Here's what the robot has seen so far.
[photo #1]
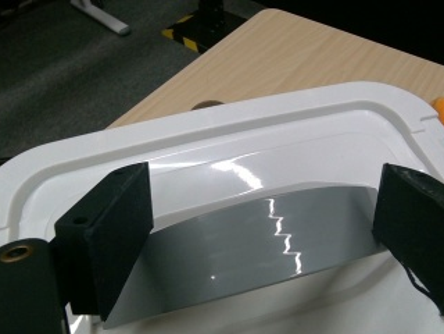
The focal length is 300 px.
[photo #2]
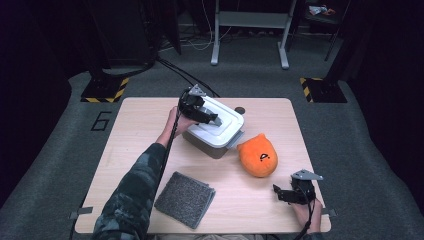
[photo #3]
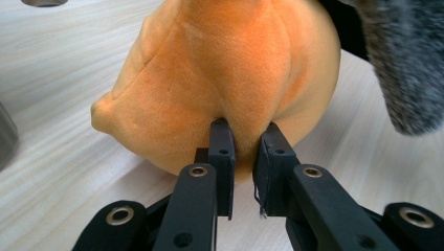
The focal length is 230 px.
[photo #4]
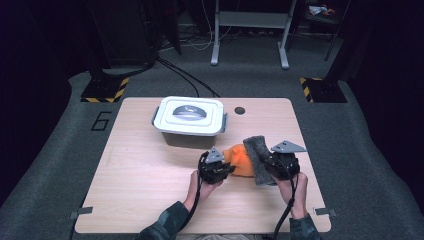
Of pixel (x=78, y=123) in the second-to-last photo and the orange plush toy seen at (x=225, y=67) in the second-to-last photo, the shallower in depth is the orange plush toy seen at (x=225, y=67) in the second-to-last photo.
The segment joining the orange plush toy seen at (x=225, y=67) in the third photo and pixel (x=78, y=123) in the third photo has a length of 15 cm.
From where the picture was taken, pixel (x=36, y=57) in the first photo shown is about 154 cm away.
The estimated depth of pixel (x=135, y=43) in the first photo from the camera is 157 cm.
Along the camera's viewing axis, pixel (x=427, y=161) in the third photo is 22 cm out.
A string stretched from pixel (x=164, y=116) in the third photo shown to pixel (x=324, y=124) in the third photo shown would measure 18 cm.
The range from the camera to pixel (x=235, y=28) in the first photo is 153 cm.
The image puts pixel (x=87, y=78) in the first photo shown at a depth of 142 cm.
